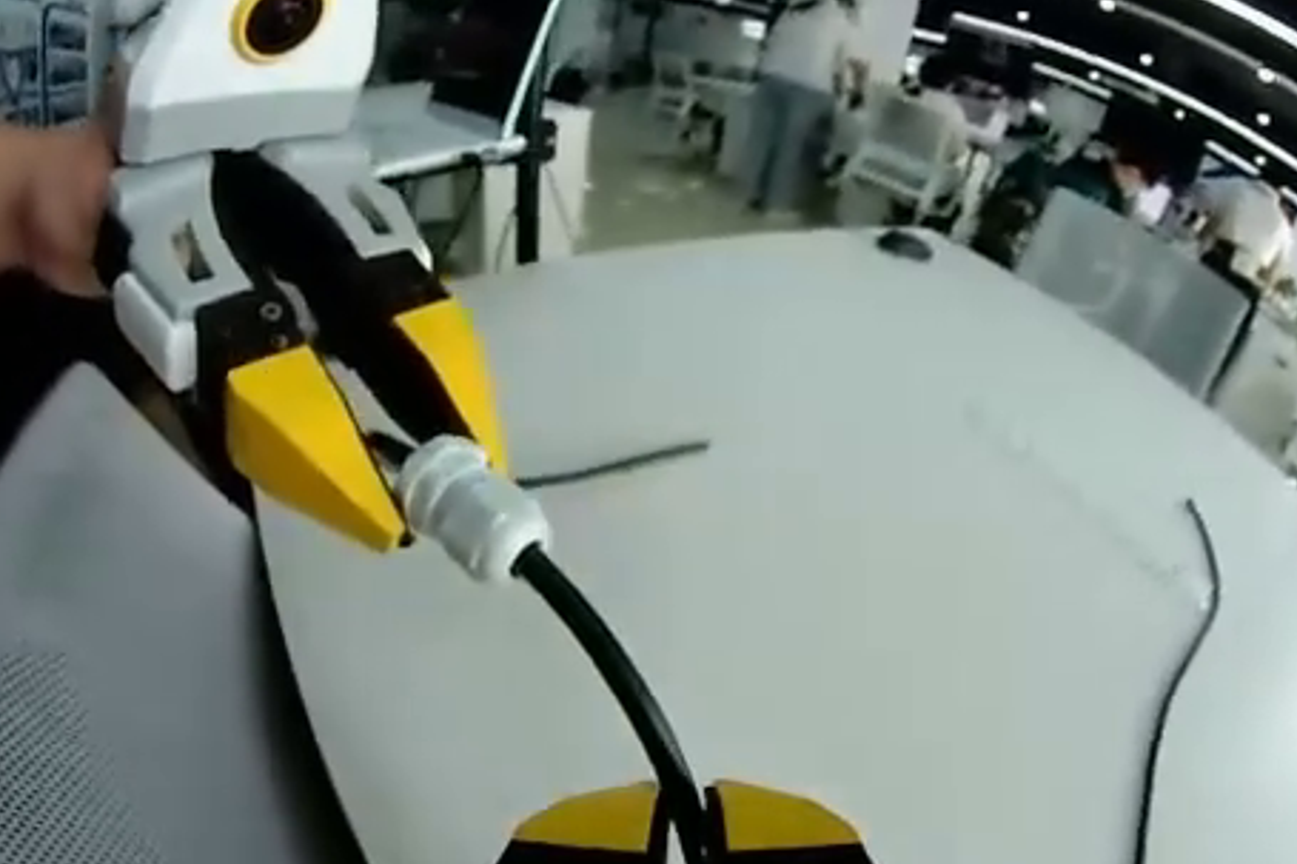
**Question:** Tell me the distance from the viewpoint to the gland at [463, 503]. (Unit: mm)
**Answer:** Approximately 109mm.

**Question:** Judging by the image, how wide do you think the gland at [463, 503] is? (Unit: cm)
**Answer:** About 1.8cm.

